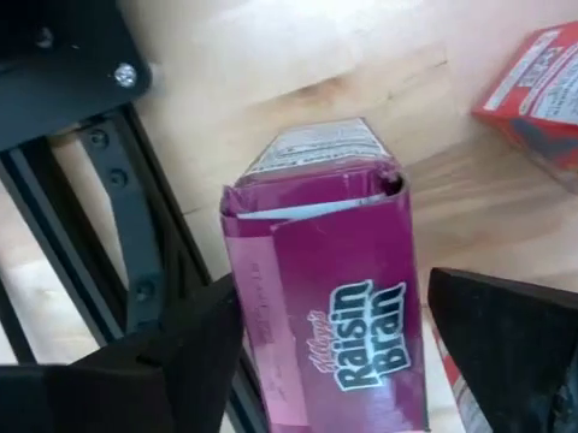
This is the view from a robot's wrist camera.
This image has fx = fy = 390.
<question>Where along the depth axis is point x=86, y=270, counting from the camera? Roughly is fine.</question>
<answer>7 inches</answer>
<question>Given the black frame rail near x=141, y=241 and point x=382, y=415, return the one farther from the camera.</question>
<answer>The black frame rail near x=141, y=241</answer>
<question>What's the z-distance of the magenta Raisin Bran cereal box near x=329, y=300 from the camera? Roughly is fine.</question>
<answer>3 inches</answer>
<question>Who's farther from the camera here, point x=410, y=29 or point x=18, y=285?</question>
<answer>Point x=18, y=285</answer>
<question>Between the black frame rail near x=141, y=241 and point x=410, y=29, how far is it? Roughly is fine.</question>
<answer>6 inches</answer>
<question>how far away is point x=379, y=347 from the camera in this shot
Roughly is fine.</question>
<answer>3 inches</answer>
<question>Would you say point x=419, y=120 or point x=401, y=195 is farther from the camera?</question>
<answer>Point x=419, y=120</answer>
